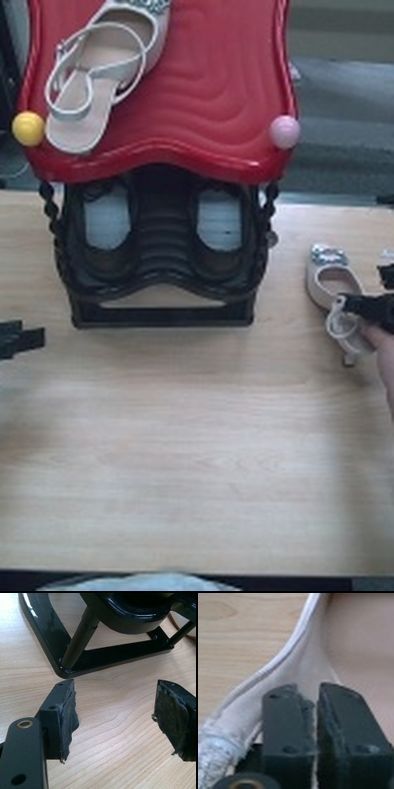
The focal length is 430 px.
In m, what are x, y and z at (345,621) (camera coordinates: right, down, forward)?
(0.021, -0.030, 0.188)

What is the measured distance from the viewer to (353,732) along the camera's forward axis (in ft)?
0.292

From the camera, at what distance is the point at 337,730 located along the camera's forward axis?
0.303 feet

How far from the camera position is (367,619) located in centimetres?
18.6

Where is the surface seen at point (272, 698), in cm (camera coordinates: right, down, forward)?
(-0.6, 0.2, 11.0)

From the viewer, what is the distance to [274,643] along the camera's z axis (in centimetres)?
19.9

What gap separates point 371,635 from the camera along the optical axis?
18.4cm

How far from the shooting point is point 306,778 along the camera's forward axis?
0.263 ft

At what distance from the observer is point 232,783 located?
7.3cm

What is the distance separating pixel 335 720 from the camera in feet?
0.316

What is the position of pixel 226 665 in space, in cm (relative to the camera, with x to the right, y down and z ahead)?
(-3.3, -1.2, 20.1)

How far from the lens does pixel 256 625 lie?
206mm
